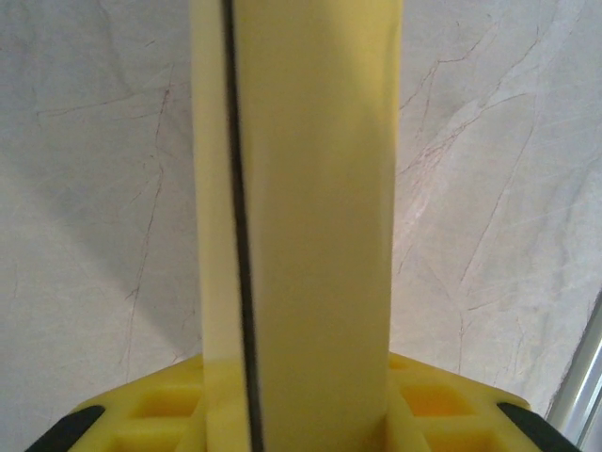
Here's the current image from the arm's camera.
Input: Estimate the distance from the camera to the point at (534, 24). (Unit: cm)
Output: 20.6 cm
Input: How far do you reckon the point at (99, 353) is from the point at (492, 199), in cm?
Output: 22.4 cm
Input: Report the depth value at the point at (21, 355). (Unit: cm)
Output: 17.2 cm
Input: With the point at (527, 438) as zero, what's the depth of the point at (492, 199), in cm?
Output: 15.5 cm
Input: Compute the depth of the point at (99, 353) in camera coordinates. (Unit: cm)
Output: 17.8 cm
